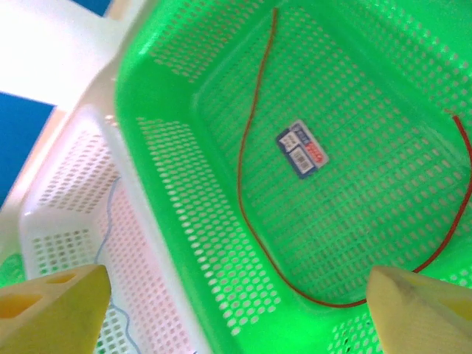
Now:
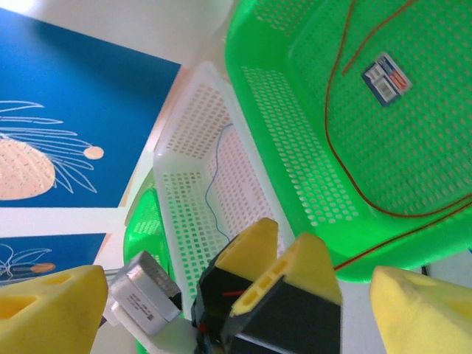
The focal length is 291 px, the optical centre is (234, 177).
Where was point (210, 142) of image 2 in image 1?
[100, 194]
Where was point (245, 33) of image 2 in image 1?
[141, 77]
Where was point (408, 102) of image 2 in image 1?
[326, 177]
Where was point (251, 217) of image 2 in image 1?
[153, 289]
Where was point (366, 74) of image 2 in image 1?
[281, 140]
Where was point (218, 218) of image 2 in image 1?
[113, 289]
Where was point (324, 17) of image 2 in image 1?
[232, 68]
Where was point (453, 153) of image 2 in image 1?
[372, 238]
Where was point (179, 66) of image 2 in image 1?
[53, 107]
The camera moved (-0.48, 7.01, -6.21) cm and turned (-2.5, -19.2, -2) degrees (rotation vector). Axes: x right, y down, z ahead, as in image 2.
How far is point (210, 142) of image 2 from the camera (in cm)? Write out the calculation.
Match in image 1: (100, 194)
Lens distortion: small
Without the rotation = (100, 194) rotated by (2.5, 19.2, 2) degrees = (206, 178)
Shift in y = 178 - 142 = 36 px
Pixels from centre = 178 - 177 = 1 px
Depth = (focal length × move down - pixels from centre × move ahead) / shift = (291 × 7.01 - 1 × (-6.21)) / 36 = (2039.91 - (-6.21)) / 36 = 2046.12 / 36 = 56.8 cm
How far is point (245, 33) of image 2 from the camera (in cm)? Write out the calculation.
Match in image 1: (141, 77)
Lens distortion: small
Without the rotation = (141, 77) rotated by (2.5, 19.2, 2) degrees = (244, 66)
Shift in y = 66 - 33 = 33 px
Pixels from centre = 66 - 177 = -111 px
Depth = (focal length × move down - pixels from centre × move ahead) / shift = (291 × 7.01 - (-111) × (-6.21)) / 33 = (2039.91 - 689.31) / 33 = 1350.6 / 33 = 40.9 cm
